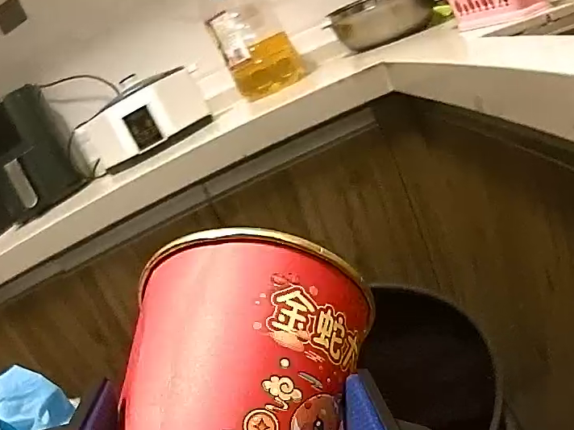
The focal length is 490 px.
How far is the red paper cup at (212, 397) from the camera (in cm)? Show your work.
Actual span ≈ 5.3 cm
Endpoints: (125, 376), (338, 429)
Span in the image = sqrt((338 - 125)^2 + (429 - 376)^2) = 219 px
Distance = focal length * actual span / span in the image = 490 * 5.3 / 219 = 11.9 cm
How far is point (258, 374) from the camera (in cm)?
10.4
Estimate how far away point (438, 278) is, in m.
0.809
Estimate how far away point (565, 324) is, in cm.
43.6
